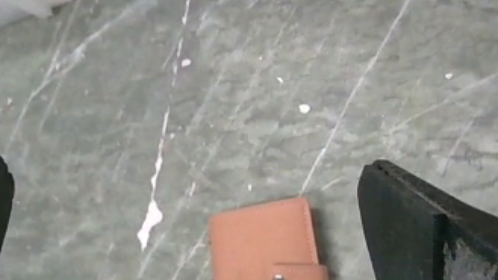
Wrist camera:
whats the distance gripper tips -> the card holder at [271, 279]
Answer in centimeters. roughly 25.6 centimeters
